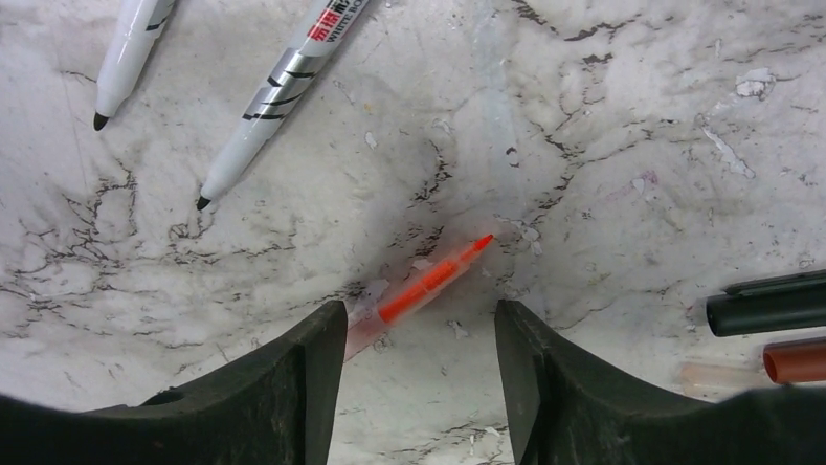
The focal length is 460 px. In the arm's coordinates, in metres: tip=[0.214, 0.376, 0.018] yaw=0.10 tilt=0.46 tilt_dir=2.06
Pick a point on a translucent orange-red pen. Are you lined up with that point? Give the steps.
Translucent orange-red pen: pixel (422, 287)
Where the gripper would land: (423, 307)
Error right in the image ≈ 0.000 m
Error up in the image ≈ 0.008 m
Image right, in the arm's axes = (cos(yaw), sin(yaw)) = (cos(0.10), sin(0.10)) = (0.995, 0.100)
Image up, in the arm's axes = (-sin(yaw), cos(yaw)) = (-0.100, 0.995)
Move = error right × image right + error up × image up = 0.000 × (0.995, 0.100) + 0.008 × (-0.100, 0.995) = (-0.001, 0.008) m
New position = tip + move = (0.214, 0.376) + (-0.001, 0.008) = (0.213, 0.384) m
Distance to move = √((-0.001)² + 0.008²) = 0.008 m
Lined up (within 0.02 m)? 0.008 < 0.02, so yes
